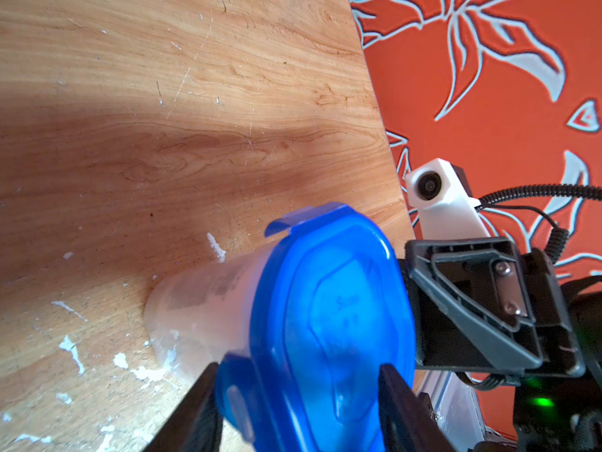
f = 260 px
**Question:** Hey, is the hand aimed at the blue lid at 331,313 to within about 1 centimetre? (yes/no)
**Answer:** No

**Question:** Depth of the blue lid at 331,313 from the viewer (cm)?
**Answer:** 9.0 centimetres

